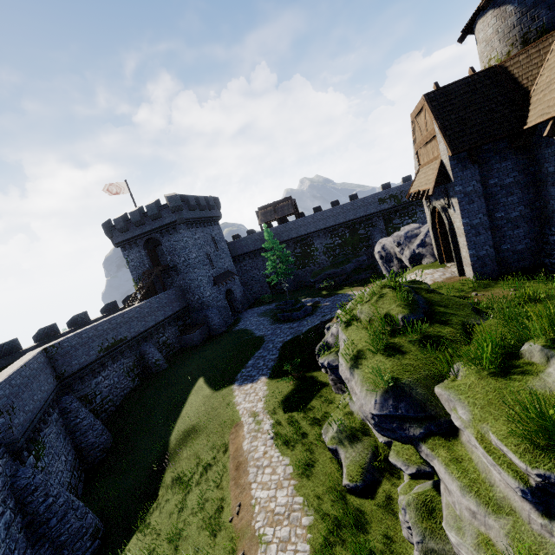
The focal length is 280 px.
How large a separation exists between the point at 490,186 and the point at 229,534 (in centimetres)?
1757

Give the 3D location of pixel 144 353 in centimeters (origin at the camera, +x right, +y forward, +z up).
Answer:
(-1291, 2692, -736)

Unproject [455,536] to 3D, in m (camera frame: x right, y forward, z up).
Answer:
(3.32, 5.17, -4.82)

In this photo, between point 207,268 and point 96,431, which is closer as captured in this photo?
point 96,431

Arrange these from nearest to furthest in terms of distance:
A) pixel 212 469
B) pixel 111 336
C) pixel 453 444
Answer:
pixel 453 444 → pixel 212 469 → pixel 111 336

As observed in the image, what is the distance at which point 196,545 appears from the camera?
1057 centimetres

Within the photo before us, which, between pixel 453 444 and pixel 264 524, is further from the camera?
pixel 264 524

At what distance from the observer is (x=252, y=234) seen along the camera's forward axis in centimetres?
4506

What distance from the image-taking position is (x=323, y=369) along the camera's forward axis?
17.1 m

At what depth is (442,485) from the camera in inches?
245

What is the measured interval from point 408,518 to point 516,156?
13.9m

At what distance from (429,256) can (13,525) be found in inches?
980

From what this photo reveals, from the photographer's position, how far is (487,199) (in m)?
12.4

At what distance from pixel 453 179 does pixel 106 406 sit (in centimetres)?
2828

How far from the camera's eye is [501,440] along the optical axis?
4852 mm

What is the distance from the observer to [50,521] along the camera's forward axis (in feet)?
39.3

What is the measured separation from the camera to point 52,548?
11805 millimetres

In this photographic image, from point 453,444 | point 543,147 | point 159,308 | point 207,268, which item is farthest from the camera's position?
point 207,268

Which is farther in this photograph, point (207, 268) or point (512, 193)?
point (207, 268)

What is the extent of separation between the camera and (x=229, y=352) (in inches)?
1013

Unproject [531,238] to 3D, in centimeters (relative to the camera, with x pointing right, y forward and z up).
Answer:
(1126, 1232, 175)

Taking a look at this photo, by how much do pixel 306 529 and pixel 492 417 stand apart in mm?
7040

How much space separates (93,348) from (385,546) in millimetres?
23139
